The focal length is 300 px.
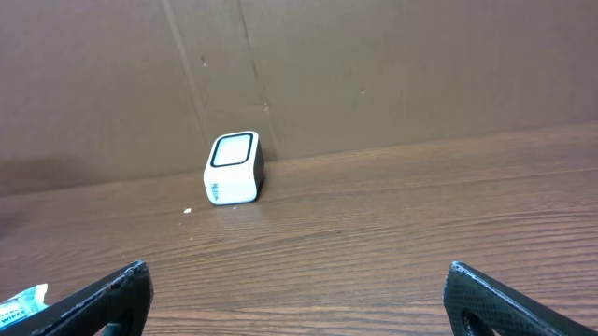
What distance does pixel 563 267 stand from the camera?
0.292m

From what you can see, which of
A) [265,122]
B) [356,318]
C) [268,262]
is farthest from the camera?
[265,122]

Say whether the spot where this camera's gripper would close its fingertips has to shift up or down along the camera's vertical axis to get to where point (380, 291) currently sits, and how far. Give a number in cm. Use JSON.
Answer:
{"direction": "down", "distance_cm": 9.3}

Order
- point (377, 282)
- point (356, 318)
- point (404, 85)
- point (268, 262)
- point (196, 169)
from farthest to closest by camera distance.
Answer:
1. point (196, 169)
2. point (404, 85)
3. point (268, 262)
4. point (377, 282)
5. point (356, 318)

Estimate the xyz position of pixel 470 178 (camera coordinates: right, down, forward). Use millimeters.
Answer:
(266, 18, 460)

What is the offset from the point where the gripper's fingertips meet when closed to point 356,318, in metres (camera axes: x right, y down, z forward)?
(0.057, 0.109, 0.191)

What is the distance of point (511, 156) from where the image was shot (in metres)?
0.495

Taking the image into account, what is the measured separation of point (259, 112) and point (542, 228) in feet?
1.624

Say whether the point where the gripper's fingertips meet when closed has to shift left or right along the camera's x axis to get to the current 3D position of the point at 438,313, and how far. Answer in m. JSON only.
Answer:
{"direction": "right", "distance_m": 0.130}

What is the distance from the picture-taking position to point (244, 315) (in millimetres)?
315

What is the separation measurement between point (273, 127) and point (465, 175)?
36.9 centimetres

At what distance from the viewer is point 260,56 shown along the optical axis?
58.3 centimetres

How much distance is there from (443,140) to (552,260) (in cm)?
33.5

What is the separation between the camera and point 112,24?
593 millimetres

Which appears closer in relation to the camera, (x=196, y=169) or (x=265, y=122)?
(x=265, y=122)

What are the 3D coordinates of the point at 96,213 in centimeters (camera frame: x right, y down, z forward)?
(-40.3, 9.4, 60.6)

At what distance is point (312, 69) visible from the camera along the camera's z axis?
0.581 m

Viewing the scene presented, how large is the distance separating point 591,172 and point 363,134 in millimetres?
350

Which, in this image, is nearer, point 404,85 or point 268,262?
point 268,262

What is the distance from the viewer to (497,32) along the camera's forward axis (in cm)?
51.3

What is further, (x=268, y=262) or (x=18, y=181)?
(x=18, y=181)

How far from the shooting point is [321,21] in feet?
1.780

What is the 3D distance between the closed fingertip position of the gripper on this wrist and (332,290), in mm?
250

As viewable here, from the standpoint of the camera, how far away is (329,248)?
38.2cm

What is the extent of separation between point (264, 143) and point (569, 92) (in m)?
0.577

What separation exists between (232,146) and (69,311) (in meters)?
0.507

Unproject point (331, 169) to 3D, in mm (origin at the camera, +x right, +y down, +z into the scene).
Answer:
(67, 5, 580)
